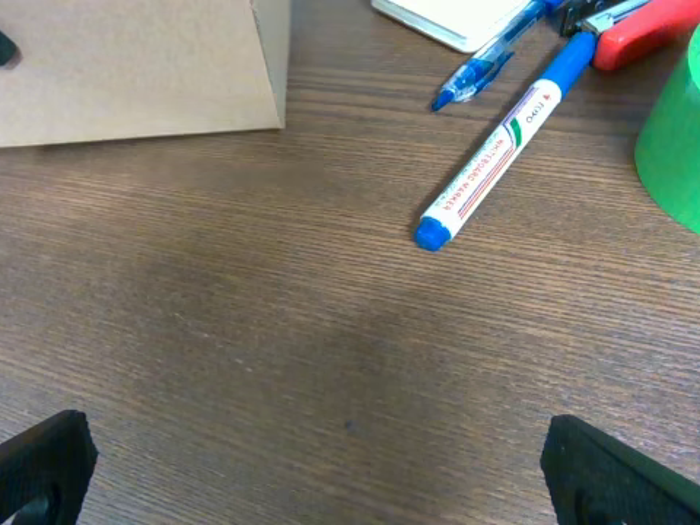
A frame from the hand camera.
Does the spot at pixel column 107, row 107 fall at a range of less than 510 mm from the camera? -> Yes.
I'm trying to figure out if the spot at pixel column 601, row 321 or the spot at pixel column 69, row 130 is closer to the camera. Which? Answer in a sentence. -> Of the spot at pixel column 601, row 321 and the spot at pixel column 69, row 130, the lower depth value goes to the spot at pixel column 601, row 321.
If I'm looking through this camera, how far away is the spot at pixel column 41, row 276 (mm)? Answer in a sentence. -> The spot at pixel column 41, row 276 lies at roughly 231 mm from the camera.
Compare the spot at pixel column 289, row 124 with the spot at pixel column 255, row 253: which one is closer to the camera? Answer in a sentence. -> In the comparison between the spot at pixel column 289, row 124 and the spot at pixel column 255, row 253, the closer to the camera is the spot at pixel column 255, row 253.
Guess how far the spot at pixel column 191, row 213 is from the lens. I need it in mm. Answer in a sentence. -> The depth of the spot at pixel column 191, row 213 is 236 mm.
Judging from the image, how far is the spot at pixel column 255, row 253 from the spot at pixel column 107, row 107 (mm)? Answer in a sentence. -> The straight-line distance between the spot at pixel column 255, row 253 and the spot at pixel column 107, row 107 is 105 mm.
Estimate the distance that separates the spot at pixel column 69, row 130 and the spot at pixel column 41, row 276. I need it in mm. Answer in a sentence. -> The segment joining the spot at pixel column 69, row 130 and the spot at pixel column 41, row 276 has a length of 78 mm.
